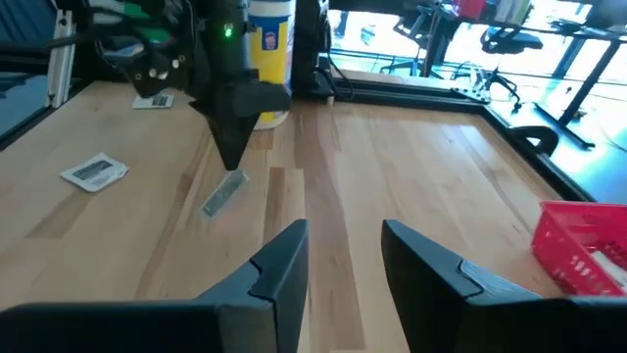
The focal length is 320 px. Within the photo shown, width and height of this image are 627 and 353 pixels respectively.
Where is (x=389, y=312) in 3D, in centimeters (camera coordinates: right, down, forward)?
(6.0, 11.6, 27.2)

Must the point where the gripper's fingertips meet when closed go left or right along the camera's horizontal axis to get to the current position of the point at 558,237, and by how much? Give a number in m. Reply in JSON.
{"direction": "right", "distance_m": 0.223}

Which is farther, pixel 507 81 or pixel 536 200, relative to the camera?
pixel 507 81

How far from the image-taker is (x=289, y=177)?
15.70 inches

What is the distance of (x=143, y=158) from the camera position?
1.277ft

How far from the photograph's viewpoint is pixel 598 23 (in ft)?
7.325

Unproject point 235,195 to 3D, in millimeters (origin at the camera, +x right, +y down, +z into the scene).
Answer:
(-95, 21, 360)

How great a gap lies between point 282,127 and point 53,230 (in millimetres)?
305

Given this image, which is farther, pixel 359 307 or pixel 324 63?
pixel 324 63

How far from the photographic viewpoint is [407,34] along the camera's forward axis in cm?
273.7

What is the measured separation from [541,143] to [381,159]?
0.295 metres

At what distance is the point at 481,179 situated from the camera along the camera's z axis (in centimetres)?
44.9

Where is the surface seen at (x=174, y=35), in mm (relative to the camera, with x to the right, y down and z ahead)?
(-119, -116, 259)

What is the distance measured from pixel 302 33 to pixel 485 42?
2.763 m

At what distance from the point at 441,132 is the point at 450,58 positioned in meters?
2.841

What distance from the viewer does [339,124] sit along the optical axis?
0.527 m

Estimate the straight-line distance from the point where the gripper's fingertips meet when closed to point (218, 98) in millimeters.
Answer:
179

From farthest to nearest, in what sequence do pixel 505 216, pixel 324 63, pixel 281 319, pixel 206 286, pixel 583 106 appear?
pixel 583 106 > pixel 324 63 > pixel 505 216 > pixel 206 286 > pixel 281 319

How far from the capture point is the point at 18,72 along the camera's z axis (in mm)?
525

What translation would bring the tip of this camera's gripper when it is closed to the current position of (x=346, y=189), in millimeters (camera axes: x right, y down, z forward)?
(23, -3, 286)

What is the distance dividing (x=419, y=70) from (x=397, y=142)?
245.7 cm

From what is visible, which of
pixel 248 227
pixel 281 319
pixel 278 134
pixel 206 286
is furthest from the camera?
pixel 278 134

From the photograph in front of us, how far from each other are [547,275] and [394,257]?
0.324 meters

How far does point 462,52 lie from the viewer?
297.3 centimetres

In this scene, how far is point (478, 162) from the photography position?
1.600 feet

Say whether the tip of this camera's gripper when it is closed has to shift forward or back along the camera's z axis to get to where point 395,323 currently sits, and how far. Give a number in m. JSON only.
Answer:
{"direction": "forward", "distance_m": 0.156}

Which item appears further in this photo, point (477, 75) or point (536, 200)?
point (477, 75)
